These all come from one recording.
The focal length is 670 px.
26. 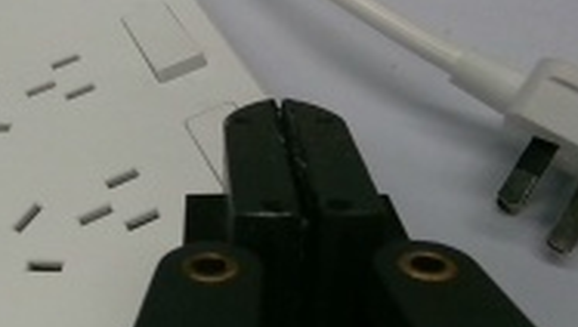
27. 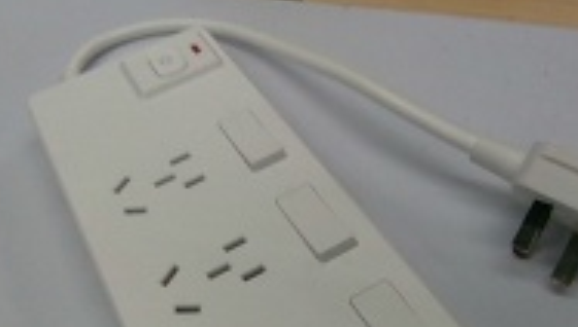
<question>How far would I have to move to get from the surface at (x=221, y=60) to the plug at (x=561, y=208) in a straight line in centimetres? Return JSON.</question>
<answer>{"answer_cm": 13.9}</answer>
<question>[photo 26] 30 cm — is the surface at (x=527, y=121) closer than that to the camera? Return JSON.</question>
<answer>{"answer": true}</answer>
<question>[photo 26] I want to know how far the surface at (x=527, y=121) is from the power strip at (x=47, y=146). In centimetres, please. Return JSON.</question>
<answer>{"answer_cm": 11.4}</answer>
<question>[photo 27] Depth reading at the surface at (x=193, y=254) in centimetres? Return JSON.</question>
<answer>{"answer_cm": 21.8}</answer>
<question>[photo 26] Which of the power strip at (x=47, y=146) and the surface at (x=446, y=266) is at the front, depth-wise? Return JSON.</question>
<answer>{"answer": "surface at (x=446, y=266)"}</answer>
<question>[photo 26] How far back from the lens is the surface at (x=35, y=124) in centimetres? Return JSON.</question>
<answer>{"answer_cm": 16.5}</answer>
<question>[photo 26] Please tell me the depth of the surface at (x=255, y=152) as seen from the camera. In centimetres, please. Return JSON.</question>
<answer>{"answer_cm": 9.2}</answer>
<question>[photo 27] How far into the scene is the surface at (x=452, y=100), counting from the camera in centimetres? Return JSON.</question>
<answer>{"answer_cm": 29.0}</answer>
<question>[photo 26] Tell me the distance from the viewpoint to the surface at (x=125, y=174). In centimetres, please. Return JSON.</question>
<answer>{"answer_cm": 15.6}</answer>
